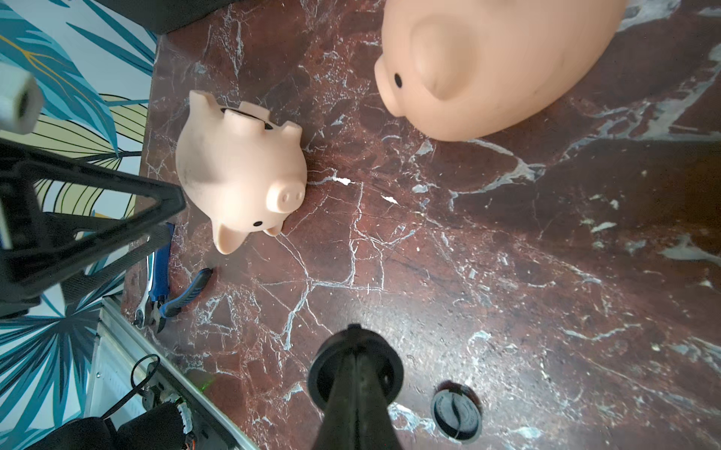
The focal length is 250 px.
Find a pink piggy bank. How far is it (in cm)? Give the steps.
Location: (239, 156)
Endpoints: (176, 164), (304, 194)
Size in the image = sqrt((304 - 176)^2 + (194 - 164)^2) = 131 px
Actual size ≈ 10.9 cm
Distance from the camera = focal length * actual size / size in the image = 250 * 10.9 / 131 = 20.8 cm
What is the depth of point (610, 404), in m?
0.157
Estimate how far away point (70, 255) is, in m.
0.116
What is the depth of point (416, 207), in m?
0.216
